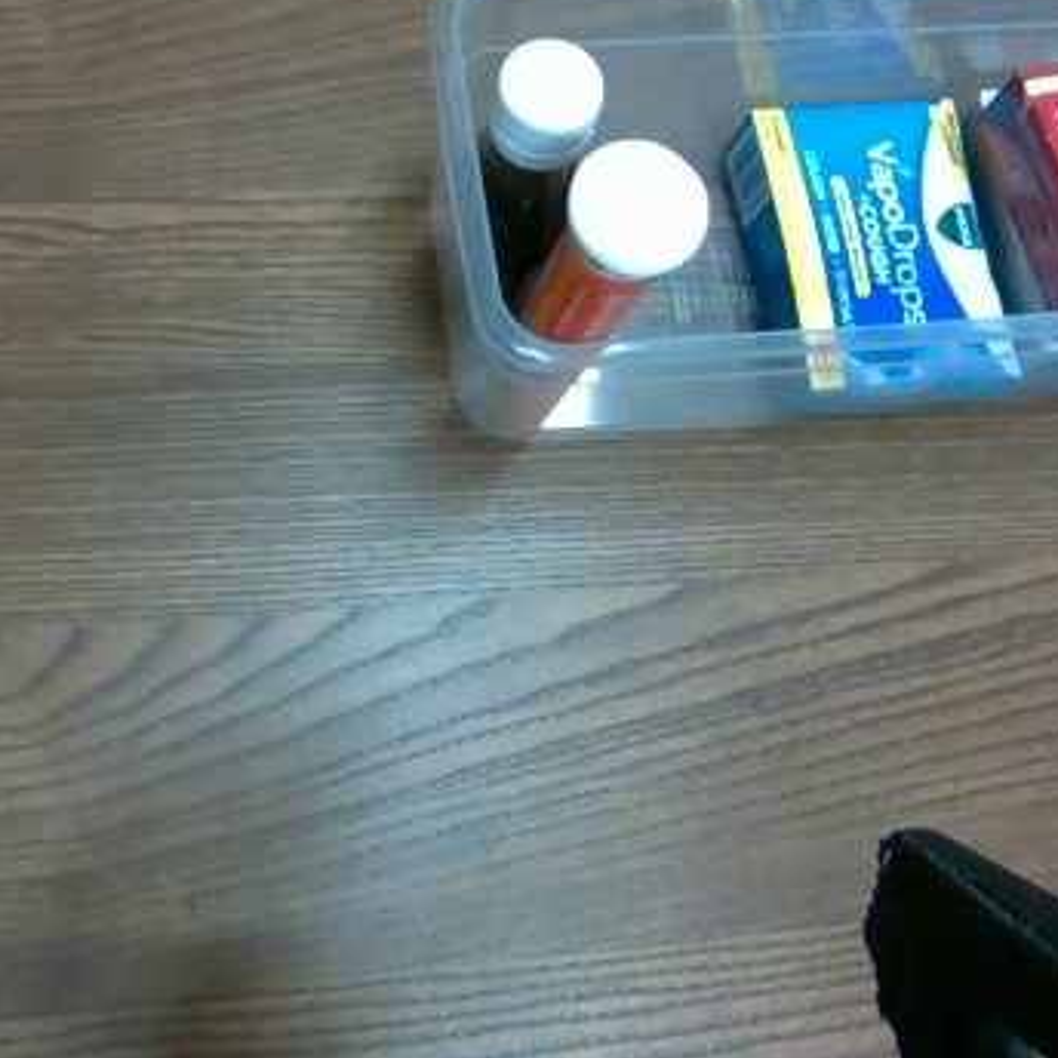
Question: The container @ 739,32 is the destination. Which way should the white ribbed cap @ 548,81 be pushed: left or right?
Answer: Right

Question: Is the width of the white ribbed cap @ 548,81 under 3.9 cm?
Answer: Yes

